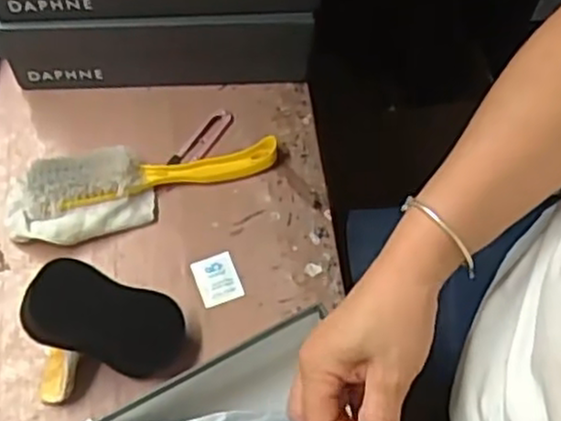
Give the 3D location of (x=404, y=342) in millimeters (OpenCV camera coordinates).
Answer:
(69, 73, 407)

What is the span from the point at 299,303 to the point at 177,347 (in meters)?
0.11

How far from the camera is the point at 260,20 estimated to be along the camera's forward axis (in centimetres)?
67.4

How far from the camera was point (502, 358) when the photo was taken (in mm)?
446

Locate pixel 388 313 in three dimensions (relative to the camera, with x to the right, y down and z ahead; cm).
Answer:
(6.1, 5.8, 41.4)

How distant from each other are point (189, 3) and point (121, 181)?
171mm

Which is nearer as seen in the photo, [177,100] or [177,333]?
[177,333]

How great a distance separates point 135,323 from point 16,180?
0.20 metres

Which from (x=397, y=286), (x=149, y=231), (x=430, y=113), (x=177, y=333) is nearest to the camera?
(x=397, y=286)

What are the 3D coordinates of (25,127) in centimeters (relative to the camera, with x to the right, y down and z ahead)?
(-25.3, -8.2, 72.4)

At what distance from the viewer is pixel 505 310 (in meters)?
0.45

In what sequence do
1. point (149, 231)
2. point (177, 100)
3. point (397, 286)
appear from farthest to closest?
point (177, 100), point (149, 231), point (397, 286)

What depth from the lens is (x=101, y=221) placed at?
0.66 metres

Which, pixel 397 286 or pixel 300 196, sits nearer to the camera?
pixel 397 286

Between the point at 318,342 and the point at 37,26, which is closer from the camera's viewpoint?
the point at 318,342

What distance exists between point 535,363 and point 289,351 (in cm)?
25.1

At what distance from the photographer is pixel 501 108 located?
41.8 centimetres

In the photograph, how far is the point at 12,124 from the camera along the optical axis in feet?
2.36

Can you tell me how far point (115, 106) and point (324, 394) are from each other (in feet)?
1.48

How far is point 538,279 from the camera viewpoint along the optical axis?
43.0 cm

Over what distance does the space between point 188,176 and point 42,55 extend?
0.18 metres

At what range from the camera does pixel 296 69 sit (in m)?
0.73

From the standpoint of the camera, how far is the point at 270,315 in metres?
0.64
